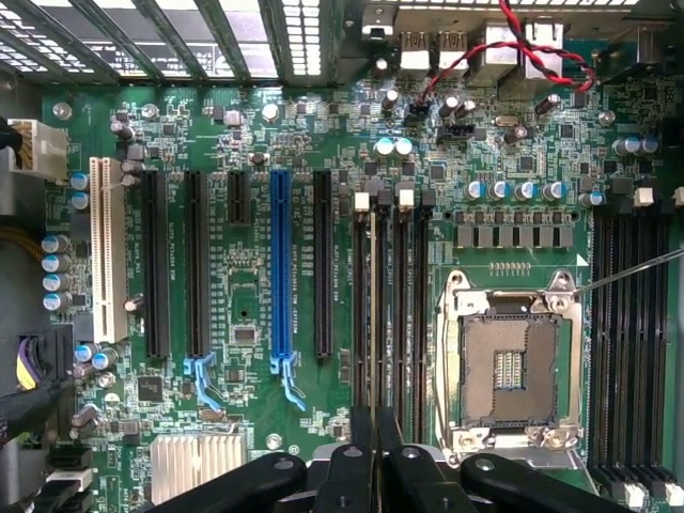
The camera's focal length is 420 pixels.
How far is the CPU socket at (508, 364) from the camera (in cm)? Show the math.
Actual span ≈ 8.3 cm
Opposite edges: (508, 289), (508, 449)
Span in the image = 449 − 289 = 160 px
Distance from the camera = focal length × actual span ÷ span in the image = 420 × 8.3 ÷ 160 = 21.8 cm
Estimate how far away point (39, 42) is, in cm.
16.3
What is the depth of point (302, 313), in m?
0.21
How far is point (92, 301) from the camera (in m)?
0.21
